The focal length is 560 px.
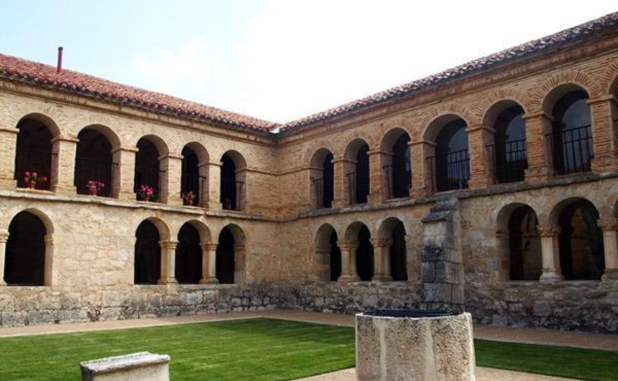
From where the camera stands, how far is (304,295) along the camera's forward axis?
768 inches

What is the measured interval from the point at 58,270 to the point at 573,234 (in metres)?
13.7

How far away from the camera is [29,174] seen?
15.8 m

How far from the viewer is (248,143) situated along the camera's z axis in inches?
810

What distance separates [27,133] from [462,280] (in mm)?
14854

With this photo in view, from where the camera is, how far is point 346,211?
18250mm

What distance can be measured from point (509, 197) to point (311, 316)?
6724mm

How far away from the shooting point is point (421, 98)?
54.4ft

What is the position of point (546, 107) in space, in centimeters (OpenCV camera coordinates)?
(600, -211, 1417)

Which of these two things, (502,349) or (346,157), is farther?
(346,157)

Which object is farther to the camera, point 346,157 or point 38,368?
point 346,157

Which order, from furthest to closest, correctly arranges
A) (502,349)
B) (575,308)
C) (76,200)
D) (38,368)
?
(76,200)
(575,308)
(502,349)
(38,368)

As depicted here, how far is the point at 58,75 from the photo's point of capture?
17.2 m

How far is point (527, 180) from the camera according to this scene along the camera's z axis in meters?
14.0

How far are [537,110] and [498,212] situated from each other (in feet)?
8.95

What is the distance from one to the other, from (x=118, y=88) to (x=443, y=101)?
10384 mm

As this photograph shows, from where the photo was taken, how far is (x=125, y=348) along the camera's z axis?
1020cm

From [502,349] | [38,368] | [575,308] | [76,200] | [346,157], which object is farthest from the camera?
[346,157]

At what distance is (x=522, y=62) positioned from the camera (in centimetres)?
1425

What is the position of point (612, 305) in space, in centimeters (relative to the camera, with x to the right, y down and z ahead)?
(652, 246, 1205)

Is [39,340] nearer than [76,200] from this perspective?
Yes

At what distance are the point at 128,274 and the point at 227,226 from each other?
4.29 m

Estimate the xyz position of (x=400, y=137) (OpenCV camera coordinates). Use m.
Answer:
(3.05, -1.76, 18.73)
